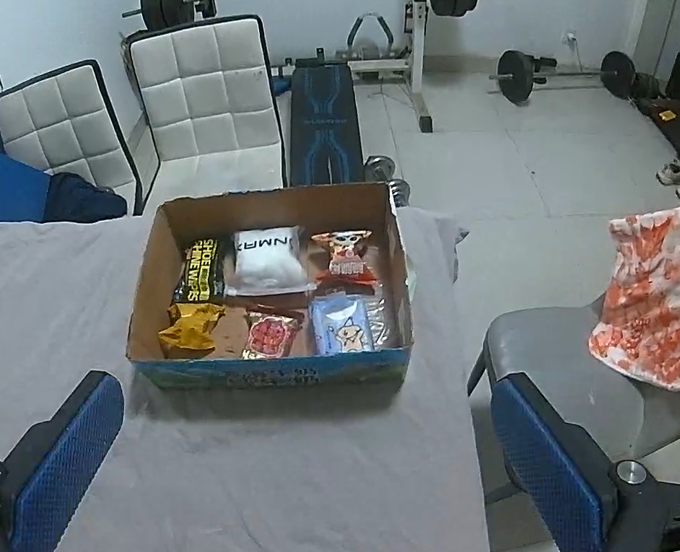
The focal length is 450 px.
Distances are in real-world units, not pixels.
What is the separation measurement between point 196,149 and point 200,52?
327mm

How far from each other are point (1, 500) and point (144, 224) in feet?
2.494

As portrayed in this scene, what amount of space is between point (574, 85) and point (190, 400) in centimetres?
281.0

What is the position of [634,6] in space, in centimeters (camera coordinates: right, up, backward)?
(188.8, 161.1, -194.2)

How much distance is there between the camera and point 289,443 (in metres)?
0.530

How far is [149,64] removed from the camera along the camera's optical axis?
3.604 ft

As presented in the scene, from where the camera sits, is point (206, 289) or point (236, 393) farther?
point (206, 289)

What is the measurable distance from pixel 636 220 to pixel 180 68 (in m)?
1.252

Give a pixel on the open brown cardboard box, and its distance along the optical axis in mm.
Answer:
(266, 379), 543 mm

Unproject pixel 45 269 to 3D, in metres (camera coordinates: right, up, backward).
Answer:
(-0.542, 0.005, -0.696)

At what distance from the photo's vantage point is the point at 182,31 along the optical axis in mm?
1056

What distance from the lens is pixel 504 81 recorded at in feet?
7.173

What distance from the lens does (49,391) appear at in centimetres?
56.3

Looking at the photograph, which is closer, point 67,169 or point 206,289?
point 206,289

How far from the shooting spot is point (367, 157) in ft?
6.370

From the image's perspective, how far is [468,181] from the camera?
72.78 inches

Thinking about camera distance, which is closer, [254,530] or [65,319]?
[254,530]

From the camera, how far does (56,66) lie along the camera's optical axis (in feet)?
4.324
